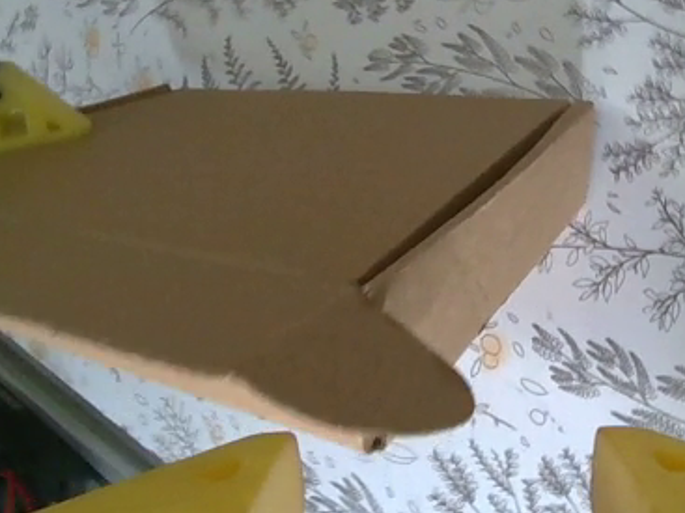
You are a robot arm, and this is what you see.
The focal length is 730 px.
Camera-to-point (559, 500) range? about 27.3 centimeters
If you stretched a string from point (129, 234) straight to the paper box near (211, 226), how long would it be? about 1.9 centimeters
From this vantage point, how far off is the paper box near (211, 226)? about 17.8 centimeters
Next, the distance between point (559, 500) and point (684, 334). about 8.1 centimeters
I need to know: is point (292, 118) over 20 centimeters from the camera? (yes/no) yes
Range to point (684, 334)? about 23.7 centimeters
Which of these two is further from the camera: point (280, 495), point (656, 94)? point (656, 94)
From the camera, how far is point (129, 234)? about 18.0 centimeters
